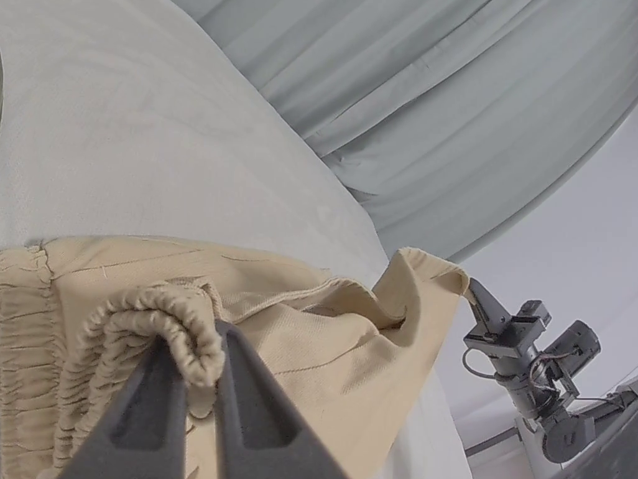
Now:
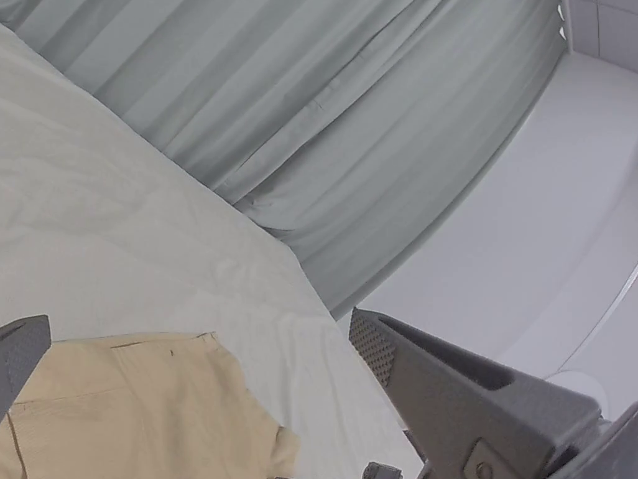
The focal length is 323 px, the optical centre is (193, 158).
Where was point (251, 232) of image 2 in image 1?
[338, 188]
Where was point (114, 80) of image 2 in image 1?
[219, 9]
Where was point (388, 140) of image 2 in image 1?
[488, 115]
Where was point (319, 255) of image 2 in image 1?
[398, 226]
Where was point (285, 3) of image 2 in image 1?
out of view
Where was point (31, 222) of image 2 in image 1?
[162, 113]
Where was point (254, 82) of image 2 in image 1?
[362, 30]
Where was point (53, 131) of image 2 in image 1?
[169, 41]
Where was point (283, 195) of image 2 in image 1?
[372, 156]
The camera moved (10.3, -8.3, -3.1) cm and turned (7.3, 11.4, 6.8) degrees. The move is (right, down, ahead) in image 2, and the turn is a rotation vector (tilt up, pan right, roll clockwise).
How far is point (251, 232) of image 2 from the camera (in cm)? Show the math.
In image 1: (338, 188)
Lens distortion: too large to triangulate
Depth ≈ 127.9 cm
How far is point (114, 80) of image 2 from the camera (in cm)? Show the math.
In image 1: (219, 9)
Lens distortion: too large to triangulate
Depth ≈ 111.1 cm
